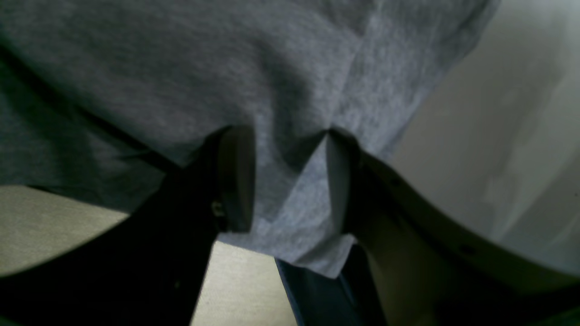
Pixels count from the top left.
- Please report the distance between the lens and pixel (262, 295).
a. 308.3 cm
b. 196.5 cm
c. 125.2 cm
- c
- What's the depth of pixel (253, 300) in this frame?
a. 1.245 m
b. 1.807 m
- a
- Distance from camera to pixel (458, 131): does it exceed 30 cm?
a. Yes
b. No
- b
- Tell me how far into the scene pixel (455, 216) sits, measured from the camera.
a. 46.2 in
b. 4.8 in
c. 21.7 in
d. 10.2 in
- d
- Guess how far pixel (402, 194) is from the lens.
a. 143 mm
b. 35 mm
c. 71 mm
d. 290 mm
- c
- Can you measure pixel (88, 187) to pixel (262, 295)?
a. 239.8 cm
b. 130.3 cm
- b
